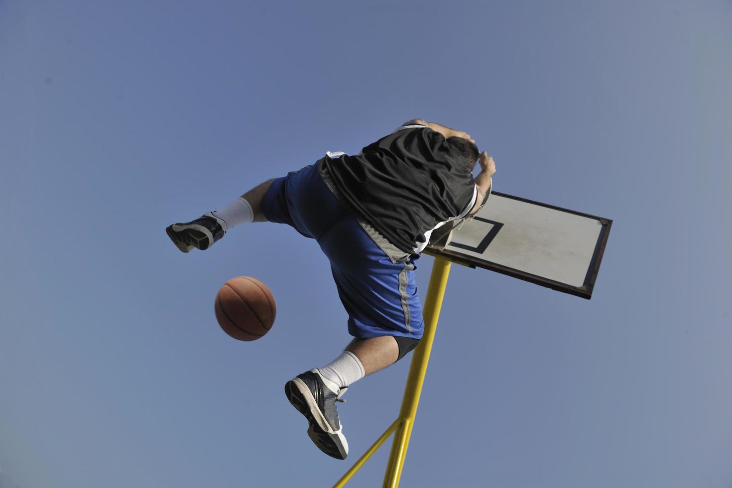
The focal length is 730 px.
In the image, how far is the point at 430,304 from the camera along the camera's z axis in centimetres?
525

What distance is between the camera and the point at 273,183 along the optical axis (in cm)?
421

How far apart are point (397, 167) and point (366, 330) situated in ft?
2.69

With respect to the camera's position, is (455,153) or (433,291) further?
(433,291)

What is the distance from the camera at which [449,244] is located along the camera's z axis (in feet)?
16.2

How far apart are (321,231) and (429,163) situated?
25.2 inches

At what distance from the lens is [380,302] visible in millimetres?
3641

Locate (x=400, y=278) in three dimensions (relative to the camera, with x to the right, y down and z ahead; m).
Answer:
(0.17, 0.17, 3.68)

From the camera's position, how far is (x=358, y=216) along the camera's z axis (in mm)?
3510

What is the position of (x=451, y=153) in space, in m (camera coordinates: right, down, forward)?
(0.45, -0.47, 3.81)

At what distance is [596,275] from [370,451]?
2.07 meters

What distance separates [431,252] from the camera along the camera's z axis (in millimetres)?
4844

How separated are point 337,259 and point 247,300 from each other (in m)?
1.18

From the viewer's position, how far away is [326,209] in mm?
3619

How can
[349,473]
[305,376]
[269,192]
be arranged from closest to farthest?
[305,376] → [269,192] → [349,473]

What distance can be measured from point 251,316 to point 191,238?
0.76 m

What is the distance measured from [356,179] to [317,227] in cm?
34

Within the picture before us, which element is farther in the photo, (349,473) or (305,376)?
(349,473)

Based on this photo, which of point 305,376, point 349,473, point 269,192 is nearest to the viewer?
point 305,376

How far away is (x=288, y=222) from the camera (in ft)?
13.7

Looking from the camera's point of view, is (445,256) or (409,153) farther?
(445,256)

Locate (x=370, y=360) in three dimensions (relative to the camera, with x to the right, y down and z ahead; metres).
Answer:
(0.02, 0.56, 3.55)

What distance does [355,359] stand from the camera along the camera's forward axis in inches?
138
